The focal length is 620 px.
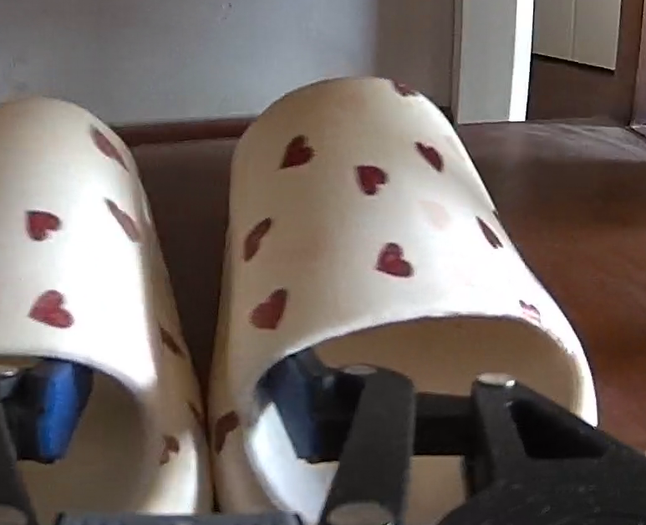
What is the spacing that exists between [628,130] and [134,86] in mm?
387

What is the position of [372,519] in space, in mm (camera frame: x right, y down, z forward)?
(6, 27, 63)

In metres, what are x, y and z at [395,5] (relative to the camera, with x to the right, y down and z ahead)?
(0.061, -0.190, 0.443)

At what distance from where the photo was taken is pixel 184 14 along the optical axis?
0.414 metres

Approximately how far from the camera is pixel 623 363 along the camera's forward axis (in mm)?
245

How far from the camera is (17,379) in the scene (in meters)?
0.085

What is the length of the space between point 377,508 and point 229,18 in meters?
0.417

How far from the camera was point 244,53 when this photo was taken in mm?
440

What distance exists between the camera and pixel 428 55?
1.543 ft

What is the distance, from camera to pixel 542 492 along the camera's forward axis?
0.218 ft

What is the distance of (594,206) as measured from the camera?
0.357m

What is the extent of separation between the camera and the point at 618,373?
0.239 m

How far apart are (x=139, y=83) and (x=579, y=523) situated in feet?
1.435

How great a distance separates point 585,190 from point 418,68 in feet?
0.569

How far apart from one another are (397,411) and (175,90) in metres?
0.404

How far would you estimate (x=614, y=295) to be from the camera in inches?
11.18

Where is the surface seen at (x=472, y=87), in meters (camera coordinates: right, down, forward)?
(0.124, -0.136, 0.481)

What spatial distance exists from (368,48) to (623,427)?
0.340 m
